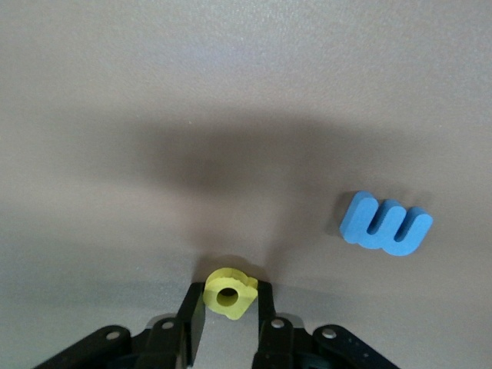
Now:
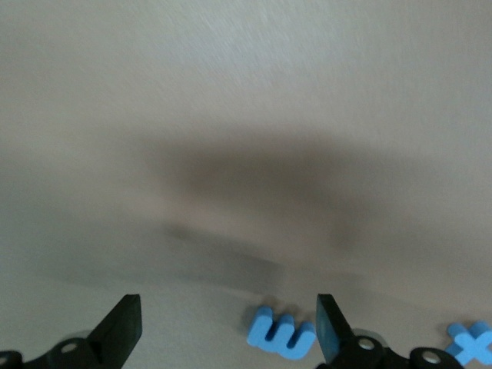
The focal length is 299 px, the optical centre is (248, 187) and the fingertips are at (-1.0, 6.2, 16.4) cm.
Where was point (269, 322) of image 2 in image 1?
[374, 207]
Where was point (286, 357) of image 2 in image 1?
[392, 253]
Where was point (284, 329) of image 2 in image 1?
[392, 214]
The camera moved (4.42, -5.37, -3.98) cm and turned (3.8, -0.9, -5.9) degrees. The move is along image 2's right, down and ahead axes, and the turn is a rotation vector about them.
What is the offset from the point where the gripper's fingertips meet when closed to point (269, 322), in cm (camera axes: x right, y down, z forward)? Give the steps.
Match in image 1: (374, 207)
Lens distortion: small
Without the rotation = (374, 207) rotated by (-3.8, 0.9, 5.9) degrees = (377, 241)
Parallax in x = 377 - 269 = 108 px
Pixels from centre = 377 - 248 = 129 px
Depth = (focal length * move right - pixels from centre * move ahead) / parallax = (299 * 4.42 - 129 * (-3.98)) / 108 = (1321.58 - (-513.42)) / 108 = 1835 / 108 = 17.0 cm
Right of the camera = (x - centre x) * depth / focal length = (269 - 248) * 17.0 / 299 = 1.2 cm
Down from the camera = (y - centre y) * depth / focal length = (322 - 187) * 17.0 / 299 = 7.7 cm
Offset = (right, down, depth) - fingertips = (1.2, 7.7, 17.0) - (-1.0, 6.2, 16.4) = (2.2, 1.5, 0.6) cm
Between the fingers? maybe
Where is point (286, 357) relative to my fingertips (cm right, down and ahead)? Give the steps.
Match in image 1: (392, 253)
Lens distortion: small
Without the rotation = (392, 253) rotated by (-3.8, 0.9, 5.9) degrees = (392, 290)
Parallax in x = 392 - 286 = 106 px
Pixels from centre = 392 - 248 = 144 px
Depth = (focal length * move right - pixels from centre * move ahead) / parallax = (299 * 4.42 - 144 * (-3.98)) / 106 = (1321.58 - (-573.12)) / 106 = 1894.7 / 106 = 17.9 cm
Right of the camera = (x - centre x) * depth / focal length = (286 - 248) * 17.9 / 299 = 2.3 cm
Down from the camera = (y - centre y) * depth / focal length = (357 - 187) * 17.9 / 299 = 10.2 cm
Offset = (right, down, depth) - fingertips = (2.3, 10.2, 17.9) - (-1.0, 6.2, 16.4) = (3.3, 4.0, 1.5) cm
Between the fingers? no
